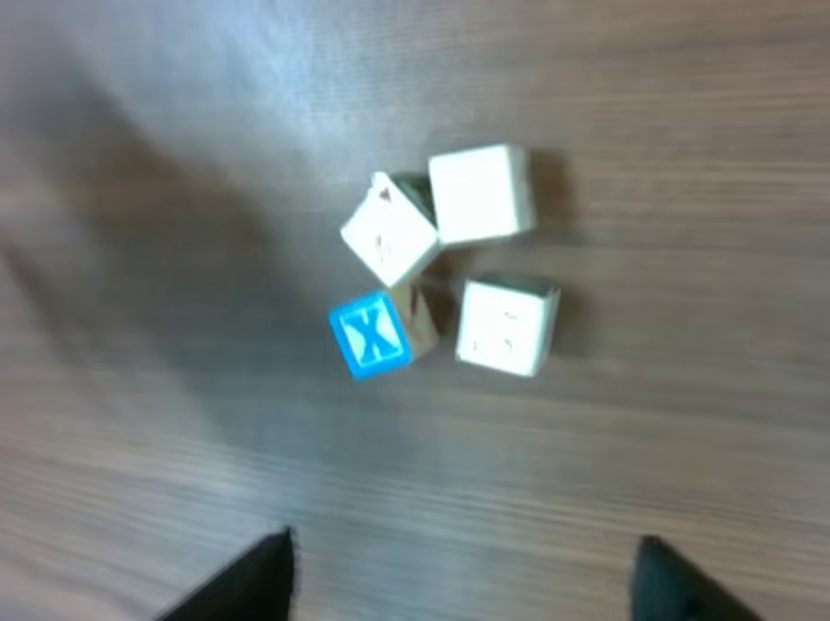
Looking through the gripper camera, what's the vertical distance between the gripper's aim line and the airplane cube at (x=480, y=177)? 3.5 cm up.
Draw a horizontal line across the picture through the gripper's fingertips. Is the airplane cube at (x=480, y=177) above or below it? Above.
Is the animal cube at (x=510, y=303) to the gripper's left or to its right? Right.
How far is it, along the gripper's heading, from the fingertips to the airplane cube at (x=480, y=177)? Roughly 14.0 cm.
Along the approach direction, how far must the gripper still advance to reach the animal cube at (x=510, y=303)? Roughly 13.0 cm.
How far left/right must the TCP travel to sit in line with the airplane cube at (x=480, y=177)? 0.5 cm right.
